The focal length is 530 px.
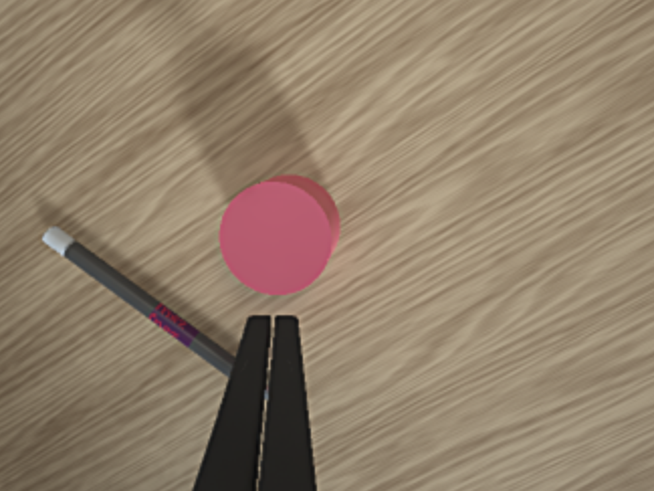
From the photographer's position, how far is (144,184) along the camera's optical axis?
20.0 centimetres

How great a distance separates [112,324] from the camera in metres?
0.214

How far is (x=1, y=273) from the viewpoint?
216mm

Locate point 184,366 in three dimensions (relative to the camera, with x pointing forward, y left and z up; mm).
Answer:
(214, 56, -47)

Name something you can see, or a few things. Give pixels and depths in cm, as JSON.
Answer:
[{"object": "cylinder", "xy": [279, 235], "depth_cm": 17.1}, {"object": "pen", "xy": [140, 300], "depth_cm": 20.3}]

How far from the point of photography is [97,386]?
22.2 cm

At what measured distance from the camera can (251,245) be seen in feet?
0.567

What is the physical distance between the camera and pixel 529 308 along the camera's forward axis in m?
0.191

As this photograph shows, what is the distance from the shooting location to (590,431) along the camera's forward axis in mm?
198

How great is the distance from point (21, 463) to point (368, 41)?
225mm

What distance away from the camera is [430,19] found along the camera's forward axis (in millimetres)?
173

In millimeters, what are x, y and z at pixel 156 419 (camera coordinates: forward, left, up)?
(221, 69, -69)
